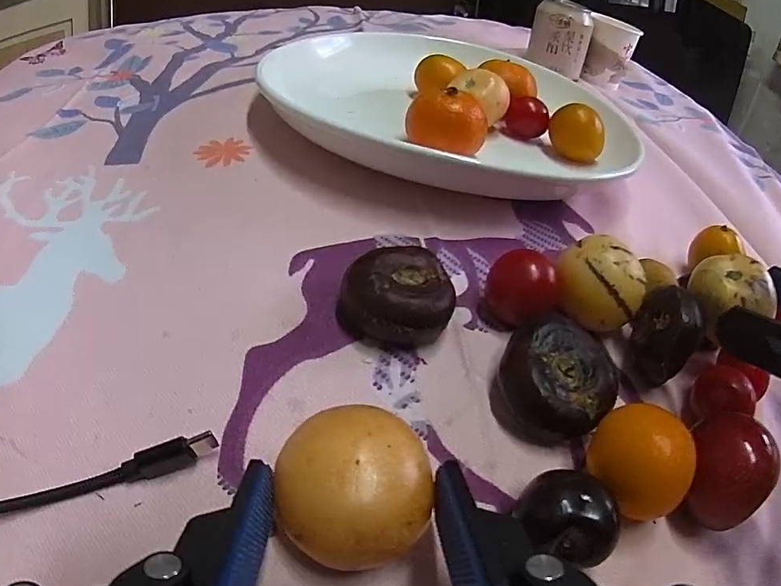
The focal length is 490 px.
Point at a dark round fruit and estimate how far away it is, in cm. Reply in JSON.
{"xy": [396, 293], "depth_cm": 16.7}
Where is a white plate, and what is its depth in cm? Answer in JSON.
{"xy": [343, 88], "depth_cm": 31.1}
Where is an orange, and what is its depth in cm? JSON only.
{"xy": [643, 447], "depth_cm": 12.0}
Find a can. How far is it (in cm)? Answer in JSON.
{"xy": [563, 24], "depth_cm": 38.6}
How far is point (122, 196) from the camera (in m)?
0.225
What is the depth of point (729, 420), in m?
0.127
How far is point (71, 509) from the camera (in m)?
0.123
